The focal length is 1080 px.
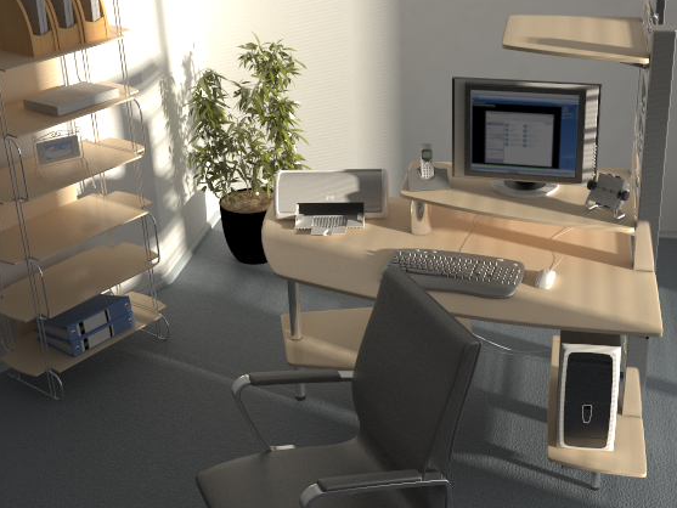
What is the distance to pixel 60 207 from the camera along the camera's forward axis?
4615 millimetres

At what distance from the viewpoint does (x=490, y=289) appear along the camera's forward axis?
11.6ft

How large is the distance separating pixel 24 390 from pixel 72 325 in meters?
0.35

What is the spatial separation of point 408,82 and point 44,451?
8.40 feet

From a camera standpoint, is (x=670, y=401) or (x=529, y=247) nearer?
(x=529, y=247)

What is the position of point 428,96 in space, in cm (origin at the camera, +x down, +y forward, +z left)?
(-81, 548, -46)

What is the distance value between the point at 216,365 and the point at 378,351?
1718mm

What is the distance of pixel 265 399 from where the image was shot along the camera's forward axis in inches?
172

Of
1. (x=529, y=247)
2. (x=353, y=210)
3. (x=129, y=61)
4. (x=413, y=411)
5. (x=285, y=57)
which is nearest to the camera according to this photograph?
(x=413, y=411)

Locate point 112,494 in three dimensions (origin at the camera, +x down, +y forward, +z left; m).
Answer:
(0.85, 3.87, 0.80)

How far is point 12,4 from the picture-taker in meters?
3.92

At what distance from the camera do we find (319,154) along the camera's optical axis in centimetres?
575

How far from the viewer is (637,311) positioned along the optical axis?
3388 millimetres

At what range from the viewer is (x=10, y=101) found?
14.1 feet

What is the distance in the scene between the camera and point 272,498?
9.66ft

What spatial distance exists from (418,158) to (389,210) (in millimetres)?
1513

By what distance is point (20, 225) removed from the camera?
4.11 metres

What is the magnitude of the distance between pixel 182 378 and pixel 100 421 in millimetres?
402

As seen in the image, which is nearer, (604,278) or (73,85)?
(604,278)

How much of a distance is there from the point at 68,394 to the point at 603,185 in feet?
7.58

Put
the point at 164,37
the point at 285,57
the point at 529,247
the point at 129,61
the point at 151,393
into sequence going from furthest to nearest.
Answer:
the point at 285,57 > the point at 164,37 > the point at 129,61 > the point at 151,393 > the point at 529,247

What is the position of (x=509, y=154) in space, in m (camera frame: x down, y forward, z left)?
(-0.35, 3.82, -0.61)

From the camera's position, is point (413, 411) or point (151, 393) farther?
point (151, 393)
